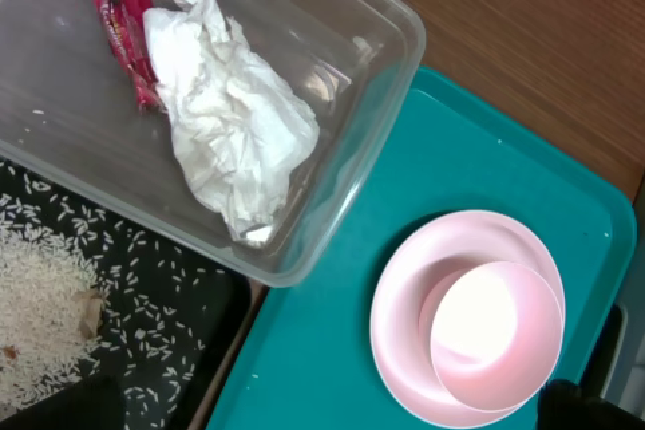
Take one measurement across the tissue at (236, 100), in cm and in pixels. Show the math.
Real size: about 8.7 cm
Edge pixels: (174, 153), (272, 70)
Size in the image = sqrt((272 - 174)^2 + (153 - 70)^2) = 128 px
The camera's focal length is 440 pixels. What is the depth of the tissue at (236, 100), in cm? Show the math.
Depth = focal length * real size / size in the image = 440 * 8.7 / 128 = 29.9 cm
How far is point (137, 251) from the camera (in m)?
0.32
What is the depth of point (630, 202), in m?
0.44
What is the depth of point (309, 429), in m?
0.36
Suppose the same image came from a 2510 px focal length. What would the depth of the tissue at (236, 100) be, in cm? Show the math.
Depth = focal length * real size / size in the image = 2510 * 8.7 / 128 = 170.6 cm
